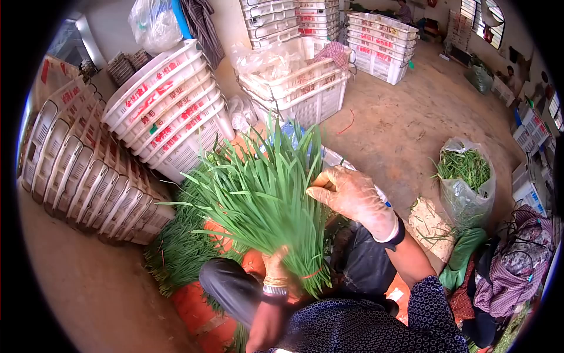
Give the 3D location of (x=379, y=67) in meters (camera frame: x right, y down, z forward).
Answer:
(0.851, -1.084, 1.411)

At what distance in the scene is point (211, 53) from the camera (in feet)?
2.82

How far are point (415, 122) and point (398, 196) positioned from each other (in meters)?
0.73

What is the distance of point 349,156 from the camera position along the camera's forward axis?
111.9 cm

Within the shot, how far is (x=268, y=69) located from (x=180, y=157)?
743mm

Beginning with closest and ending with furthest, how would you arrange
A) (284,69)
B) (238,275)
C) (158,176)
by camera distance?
(238,275), (284,69), (158,176)

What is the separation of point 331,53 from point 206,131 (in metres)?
0.93

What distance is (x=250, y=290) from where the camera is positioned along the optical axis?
0.47m

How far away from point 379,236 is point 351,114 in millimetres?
1193

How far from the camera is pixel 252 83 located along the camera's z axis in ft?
3.05

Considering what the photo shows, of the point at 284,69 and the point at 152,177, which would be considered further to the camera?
the point at 152,177

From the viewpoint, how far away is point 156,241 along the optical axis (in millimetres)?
847

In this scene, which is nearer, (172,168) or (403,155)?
(172,168)

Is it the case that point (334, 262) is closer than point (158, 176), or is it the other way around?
point (334, 262)

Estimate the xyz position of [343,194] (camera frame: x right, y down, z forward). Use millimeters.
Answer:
(84, 29, 297)

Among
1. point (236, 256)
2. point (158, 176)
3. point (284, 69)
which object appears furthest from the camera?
point (158, 176)

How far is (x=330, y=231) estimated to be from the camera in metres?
0.85

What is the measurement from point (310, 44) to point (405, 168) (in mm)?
1149

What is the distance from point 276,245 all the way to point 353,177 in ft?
0.77

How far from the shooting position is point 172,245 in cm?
84.0

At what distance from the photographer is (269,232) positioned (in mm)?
381

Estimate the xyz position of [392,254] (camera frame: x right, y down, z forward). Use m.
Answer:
(0.199, 0.157, 0.300)

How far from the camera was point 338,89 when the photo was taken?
109.9cm
